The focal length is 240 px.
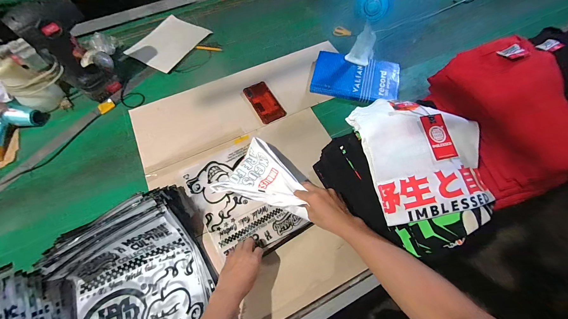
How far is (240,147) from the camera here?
0.725 metres

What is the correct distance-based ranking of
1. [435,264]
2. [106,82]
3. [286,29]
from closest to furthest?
1. [106,82]
2. [286,29]
3. [435,264]

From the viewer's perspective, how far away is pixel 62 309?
1.715 ft

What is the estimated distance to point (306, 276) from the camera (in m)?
0.592

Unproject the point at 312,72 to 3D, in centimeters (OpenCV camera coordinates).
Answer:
(9.8, -30.2, 85.1)

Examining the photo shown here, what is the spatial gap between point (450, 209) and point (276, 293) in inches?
16.03

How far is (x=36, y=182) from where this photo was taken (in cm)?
68.2

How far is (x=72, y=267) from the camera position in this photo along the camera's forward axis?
20.05 inches

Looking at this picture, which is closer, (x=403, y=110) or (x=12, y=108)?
(x=403, y=110)

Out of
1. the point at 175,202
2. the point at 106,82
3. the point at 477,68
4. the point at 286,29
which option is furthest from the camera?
the point at 286,29

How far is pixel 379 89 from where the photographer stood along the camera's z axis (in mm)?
793

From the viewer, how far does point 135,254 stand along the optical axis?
559 millimetres

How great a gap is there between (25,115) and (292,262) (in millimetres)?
919

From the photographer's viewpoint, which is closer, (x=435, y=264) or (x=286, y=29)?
(x=286, y=29)

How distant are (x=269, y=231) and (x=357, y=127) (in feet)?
1.101

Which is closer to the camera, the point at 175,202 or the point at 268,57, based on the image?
the point at 175,202

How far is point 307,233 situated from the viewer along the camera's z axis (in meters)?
0.618

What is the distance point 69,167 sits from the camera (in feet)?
2.310

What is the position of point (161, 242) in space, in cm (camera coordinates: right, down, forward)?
(-28.1, 19.1, 55.9)

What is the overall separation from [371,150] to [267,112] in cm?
40.4

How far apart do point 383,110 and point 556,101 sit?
29.0 cm

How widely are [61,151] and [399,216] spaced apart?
958mm

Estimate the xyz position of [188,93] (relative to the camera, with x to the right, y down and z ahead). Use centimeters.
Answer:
(-32.8, -22.8, 83.8)
